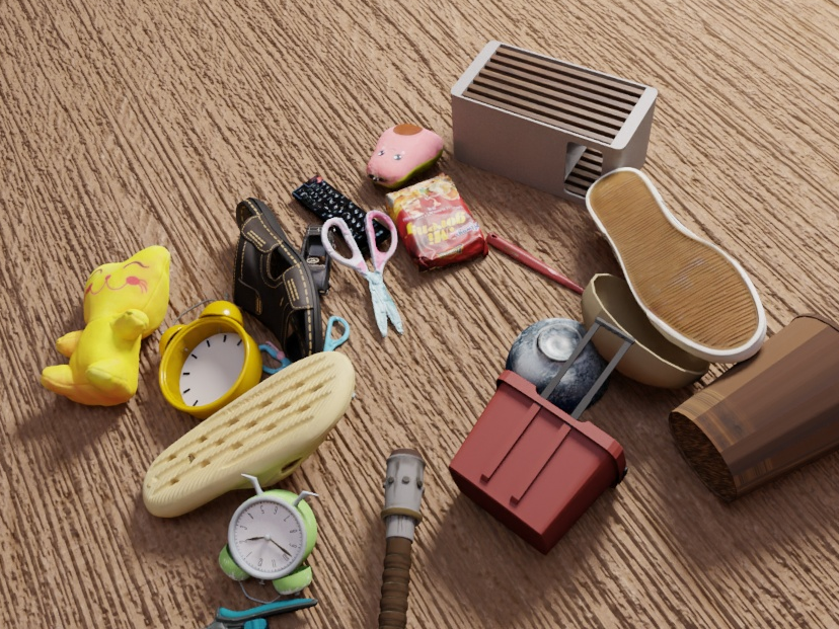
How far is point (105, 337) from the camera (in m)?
1.028
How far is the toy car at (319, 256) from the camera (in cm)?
113.1
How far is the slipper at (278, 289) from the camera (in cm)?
107.7
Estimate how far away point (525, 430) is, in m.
0.854
